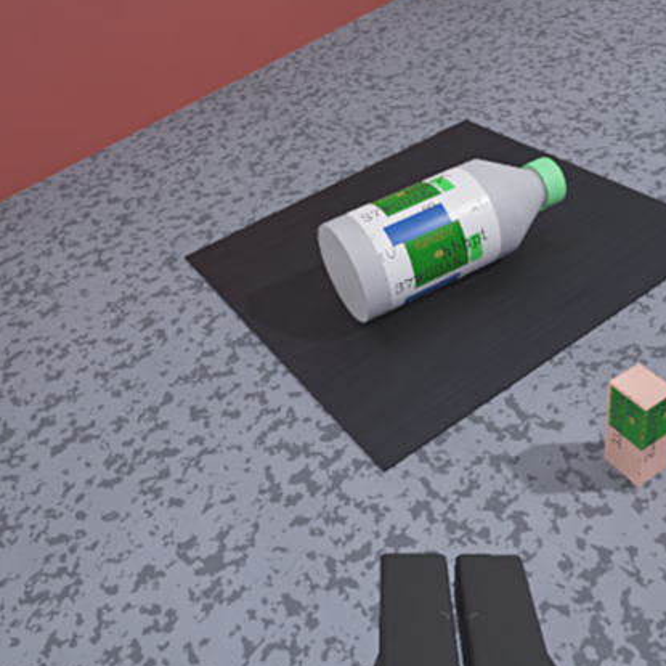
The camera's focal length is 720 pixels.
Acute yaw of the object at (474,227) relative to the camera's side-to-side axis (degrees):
25
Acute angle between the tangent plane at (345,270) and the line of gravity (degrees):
0
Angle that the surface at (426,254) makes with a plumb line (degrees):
20
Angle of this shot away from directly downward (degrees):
50
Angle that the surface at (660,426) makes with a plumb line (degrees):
0
